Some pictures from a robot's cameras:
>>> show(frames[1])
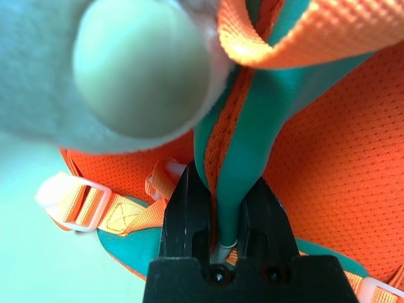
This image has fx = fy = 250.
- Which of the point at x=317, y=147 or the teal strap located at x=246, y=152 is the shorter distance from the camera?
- the teal strap located at x=246, y=152
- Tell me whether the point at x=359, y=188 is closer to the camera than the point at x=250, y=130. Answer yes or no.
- no
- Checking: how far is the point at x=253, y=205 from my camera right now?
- 9.1cm
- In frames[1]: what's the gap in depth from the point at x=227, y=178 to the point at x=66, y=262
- 9.1cm
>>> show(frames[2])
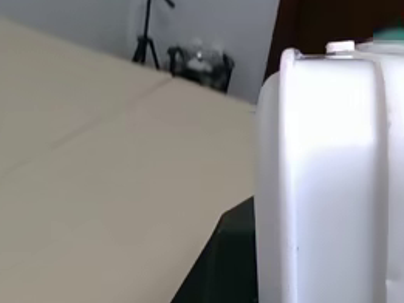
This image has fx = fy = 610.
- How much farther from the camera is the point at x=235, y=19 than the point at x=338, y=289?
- 241.2cm
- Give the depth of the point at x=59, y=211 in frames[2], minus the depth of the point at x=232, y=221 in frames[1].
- 43.7cm
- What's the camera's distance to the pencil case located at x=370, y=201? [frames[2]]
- 7.5cm
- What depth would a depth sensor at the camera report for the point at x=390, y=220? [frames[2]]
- 7.4cm
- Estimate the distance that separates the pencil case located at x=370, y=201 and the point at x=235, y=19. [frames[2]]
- 247.4cm
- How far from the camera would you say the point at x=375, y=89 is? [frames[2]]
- 8.0cm
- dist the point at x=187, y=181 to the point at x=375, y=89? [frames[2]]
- 55.0cm
